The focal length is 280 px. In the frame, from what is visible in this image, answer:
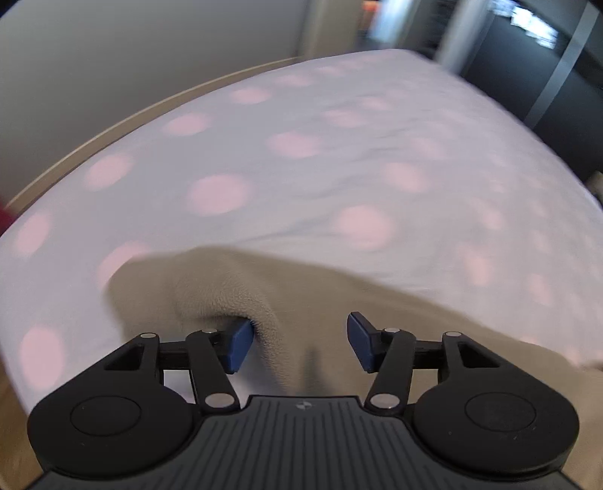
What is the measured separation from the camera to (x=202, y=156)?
1.140 ft

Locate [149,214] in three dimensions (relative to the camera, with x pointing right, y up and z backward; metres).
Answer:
(-0.179, 0.041, -0.286)

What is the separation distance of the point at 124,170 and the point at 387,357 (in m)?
0.381

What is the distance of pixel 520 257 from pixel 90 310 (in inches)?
25.21

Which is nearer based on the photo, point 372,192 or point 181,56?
point 372,192

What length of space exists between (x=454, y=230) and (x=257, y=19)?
1666 millimetres

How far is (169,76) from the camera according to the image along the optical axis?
111.9 centimetres

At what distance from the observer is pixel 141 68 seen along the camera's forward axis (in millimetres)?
949

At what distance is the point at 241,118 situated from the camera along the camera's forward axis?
0.408 meters

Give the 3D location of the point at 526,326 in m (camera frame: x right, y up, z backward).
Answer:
(0.350, -0.121, -0.327)

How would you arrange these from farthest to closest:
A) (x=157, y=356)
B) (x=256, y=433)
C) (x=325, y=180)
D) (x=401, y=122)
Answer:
1. (x=401, y=122)
2. (x=325, y=180)
3. (x=157, y=356)
4. (x=256, y=433)

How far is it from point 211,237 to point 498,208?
0.515 m

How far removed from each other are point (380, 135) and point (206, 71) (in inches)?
52.96

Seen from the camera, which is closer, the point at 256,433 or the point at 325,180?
the point at 256,433

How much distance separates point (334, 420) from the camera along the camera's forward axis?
0.054 meters

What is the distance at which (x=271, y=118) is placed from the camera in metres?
0.423

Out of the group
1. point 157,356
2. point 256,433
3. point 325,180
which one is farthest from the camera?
point 325,180

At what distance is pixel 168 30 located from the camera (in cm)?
89.7

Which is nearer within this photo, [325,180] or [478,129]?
[325,180]

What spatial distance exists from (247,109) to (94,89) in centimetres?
102.4

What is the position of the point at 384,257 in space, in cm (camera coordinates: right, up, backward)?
(9.5, -0.9, -32.6)

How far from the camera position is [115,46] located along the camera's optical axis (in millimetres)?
742

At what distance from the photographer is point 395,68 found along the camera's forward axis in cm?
71.2
